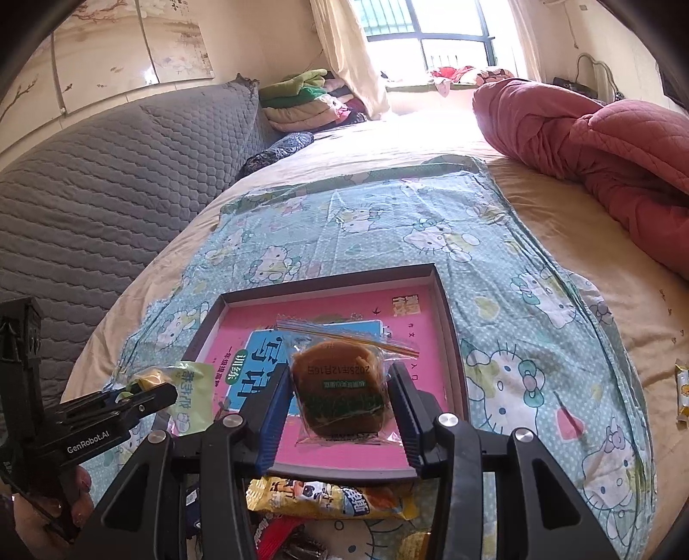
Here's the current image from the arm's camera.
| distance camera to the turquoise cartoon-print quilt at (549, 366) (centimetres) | 19.4 |
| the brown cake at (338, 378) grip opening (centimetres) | 3.9 |
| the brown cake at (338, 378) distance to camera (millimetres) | 108 |
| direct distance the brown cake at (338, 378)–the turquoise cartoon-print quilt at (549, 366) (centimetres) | 22.4 |
